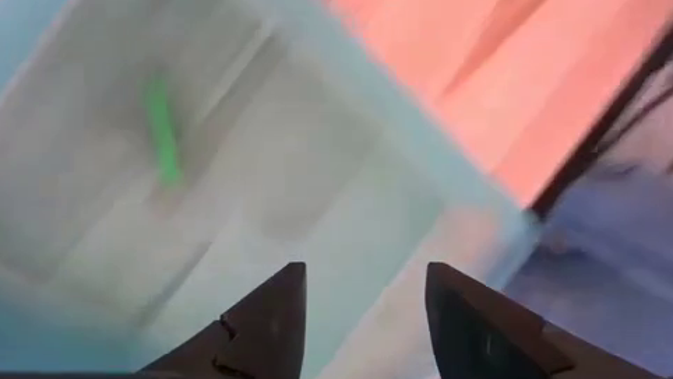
> Pixel (99, 87) or pixel (271, 77): which one is farther away from the camera?
Pixel (271, 77)
> Give an estimate of the distance between pixel (99, 87) and pixel (250, 93). Roughly is fine.
70 millimetres
> Find the depth of pixel (43, 223). Roughly is fine.
212 millimetres
> How far does the camera sit from pixel (250, 93)? Roughly is fine.
235 millimetres
> Give the depth of pixel (38, 93) relative to the camera. Roughly is fine.
197 millimetres
> what depth is pixel (366, 108) at
Roughly is fine.
266 millimetres
> Estimate how far from the lens pixel (191, 197) is. Roughly is fine.
238 millimetres
> Can you estimate how far pixel (191, 197) is from pixel (38, 93)? Roughly is fine.
82 millimetres
